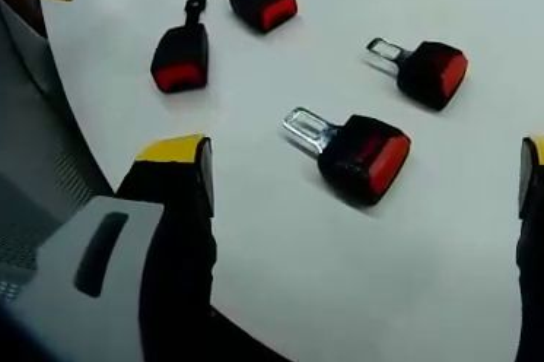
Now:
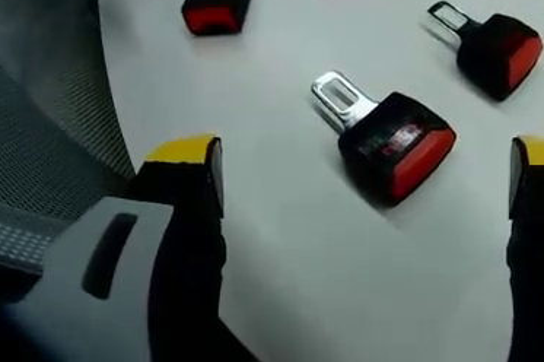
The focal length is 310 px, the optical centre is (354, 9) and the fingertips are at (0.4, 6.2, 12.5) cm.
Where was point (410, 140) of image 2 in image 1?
[377, 148]
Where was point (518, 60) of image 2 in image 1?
[449, 75]
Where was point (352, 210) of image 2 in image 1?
[336, 215]
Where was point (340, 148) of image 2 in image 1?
[319, 167]
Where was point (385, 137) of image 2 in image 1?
[357, 148]
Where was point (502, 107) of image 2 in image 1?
[442, 114]
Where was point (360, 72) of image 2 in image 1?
[320, 105]
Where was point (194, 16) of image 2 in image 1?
[163, 75]
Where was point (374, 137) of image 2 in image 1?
[347, 151]
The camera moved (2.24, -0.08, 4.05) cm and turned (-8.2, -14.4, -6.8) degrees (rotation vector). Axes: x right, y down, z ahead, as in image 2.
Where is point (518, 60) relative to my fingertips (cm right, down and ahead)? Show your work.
Same point in image 1: (449, 75)
Lens distortion: too large to triangulate
Depth ~ 17.3 cm
Right of the camera ~ 10.3 cm
Down from the camera ~ 3.2 cm
Offset = (right, down, depth) - fingertips = (10.3, 3.2, 17.3) - (0.4, 6.2, 12.5) = (9.9, -3.0, 4.8) cm
Between the fingers? no
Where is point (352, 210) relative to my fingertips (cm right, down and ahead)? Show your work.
Same point in image 1: (336, 215)
Lens distortion: too large to triangulate
Depth ~ 14.1 cm
Right of the camera ~ -0.1 cm
Down from the camera ~ 10.9 cm
Offset = (right, down, depth) - fingertips = (-0.1, 10.9, 14.1) - (0.4, 6.2, 12.5) = (-0.5, 4.7, 1.6) cm
Between the fingers? no
